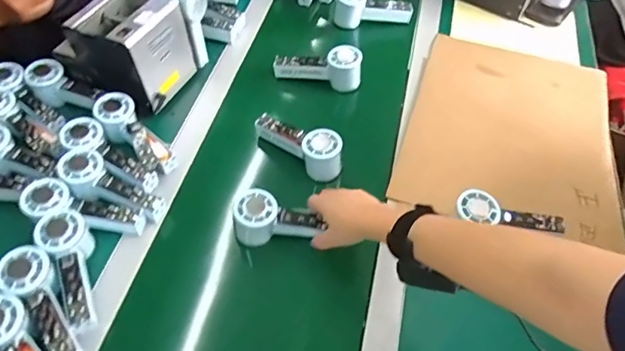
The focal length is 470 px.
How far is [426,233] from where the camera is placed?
17.26 inches

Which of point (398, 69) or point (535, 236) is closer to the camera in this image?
point (535, 236)

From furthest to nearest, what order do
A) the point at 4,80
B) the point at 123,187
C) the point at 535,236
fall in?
the point at 4,80 → the point at 123,187 → the point at 535,236

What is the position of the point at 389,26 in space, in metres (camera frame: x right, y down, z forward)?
(0.156, -0.300, 0.950)

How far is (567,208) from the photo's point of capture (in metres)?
0.68

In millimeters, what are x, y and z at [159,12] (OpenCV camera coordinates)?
(-229, -244, 706)

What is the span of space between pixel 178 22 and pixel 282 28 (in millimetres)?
337

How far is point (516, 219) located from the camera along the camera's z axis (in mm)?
623

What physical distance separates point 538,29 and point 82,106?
0.86 m

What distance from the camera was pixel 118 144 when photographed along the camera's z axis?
708 millimetres

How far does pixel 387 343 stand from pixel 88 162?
46.3cm

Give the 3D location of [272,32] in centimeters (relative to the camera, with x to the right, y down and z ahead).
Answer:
(-8.7, -31.0, 101.9)

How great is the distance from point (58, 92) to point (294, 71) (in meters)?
0.38

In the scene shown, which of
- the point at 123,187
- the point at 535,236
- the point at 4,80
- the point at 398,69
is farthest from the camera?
the point at 398,69

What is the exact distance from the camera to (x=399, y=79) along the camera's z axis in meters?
0.99

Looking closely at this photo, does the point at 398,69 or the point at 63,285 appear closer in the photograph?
the point at 63,285

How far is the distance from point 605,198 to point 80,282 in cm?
72.3

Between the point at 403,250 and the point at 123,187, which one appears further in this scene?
the point at 123,187

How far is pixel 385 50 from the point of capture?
969 millimetres

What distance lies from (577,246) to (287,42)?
832 millimetres

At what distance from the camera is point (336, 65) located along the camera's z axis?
0.78 meters

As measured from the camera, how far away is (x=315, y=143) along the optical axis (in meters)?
0.68

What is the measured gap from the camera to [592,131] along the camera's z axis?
78.1 cm
